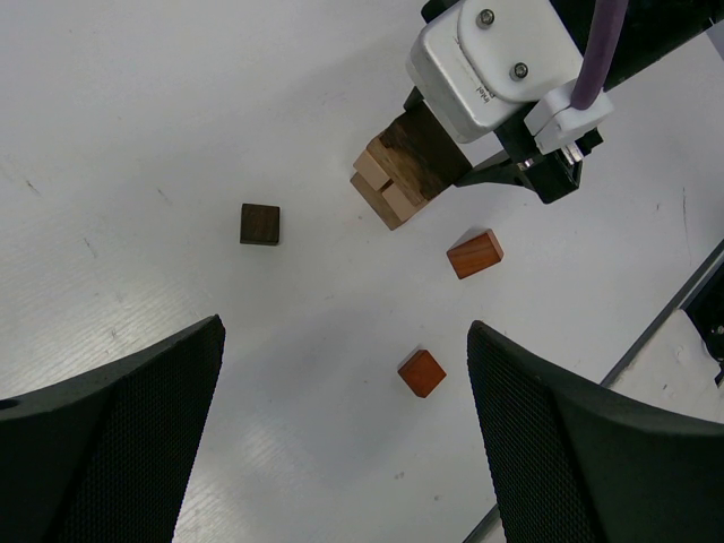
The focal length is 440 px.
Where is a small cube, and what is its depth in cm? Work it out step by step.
Location: (258, 224)
Edge pixels: (259, 245), (261, 205)
Span in pixels = sqrt((261 - 259)^2 + (245 - 205)^2) = 40 px
Real span ≈ 3.2 cm
Distance from the camera = focal length * real span / span in pixels = 440 * 3.2 / 40 = 35.2 cm
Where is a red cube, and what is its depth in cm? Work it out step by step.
Location: (421, 371)
Edge pixels: (406, 358), (436, 387)
Span in pixels = sqrt((436 - 406)^2 + (387 - 358)^2) = 42 px
Real span ≈ 3.5 cm
Distance from the camera = focal length * real span / span in pixels = 440 * 3.5 / 42 = 36.7 cm
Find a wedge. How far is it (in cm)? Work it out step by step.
Location: (475, 253)
Edge pixels: (452, 266), (499, 243)
Span in pixels = sqrt((499 - 452)^2 + (266 - 243)^2) = 52 px
Real span ≈ 4.7 cm
Distance from the camera = focal length * real span / span in pixels = 440 * 4.7 / 52 = 39.8 cm
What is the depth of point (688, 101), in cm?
57.4
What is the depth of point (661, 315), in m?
0.500
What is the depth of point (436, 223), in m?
0.420
